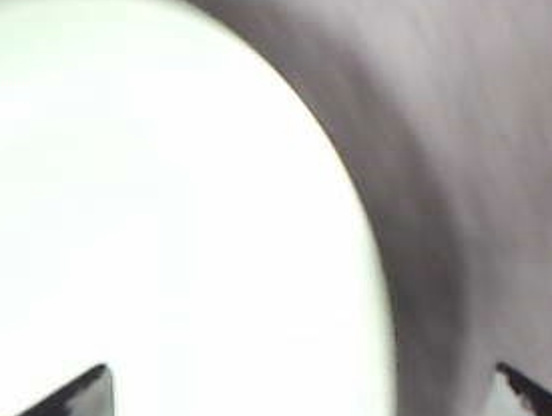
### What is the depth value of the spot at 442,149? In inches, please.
8.4 inches

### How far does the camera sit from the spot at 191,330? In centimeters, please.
23.3 centimeters

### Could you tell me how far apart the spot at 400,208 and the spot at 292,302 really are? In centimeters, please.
3.5 centimeters

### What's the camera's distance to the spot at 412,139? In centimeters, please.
21.7 centimeters

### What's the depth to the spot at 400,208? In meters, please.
0.215 meters

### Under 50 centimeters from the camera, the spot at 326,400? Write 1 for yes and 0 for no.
1

